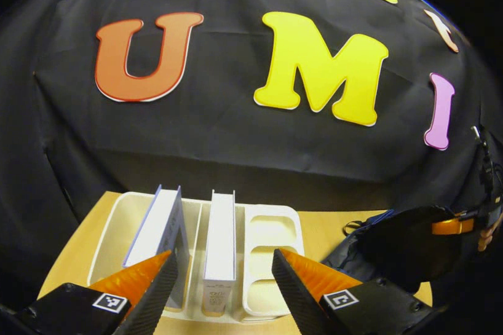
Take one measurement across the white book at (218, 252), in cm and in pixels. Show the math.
Actual span ≈ 3.1 cm
Endpoints: (205, 252), (236, 254)
Apparent span = √((236 - 205)² + (254 - 252)²) = 31 px
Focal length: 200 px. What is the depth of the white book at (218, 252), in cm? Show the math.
Distance = focal length · actual span / apparent span = 200 · 3.1 / 31 = 20.0 cm
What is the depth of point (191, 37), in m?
0.321
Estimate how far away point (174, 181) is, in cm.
53.7
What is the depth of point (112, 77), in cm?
35.6
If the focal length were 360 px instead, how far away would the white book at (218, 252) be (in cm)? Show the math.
Distance = focal length · actual span / apparent span = 360 · 3.1 / 31 = 36.0 cm
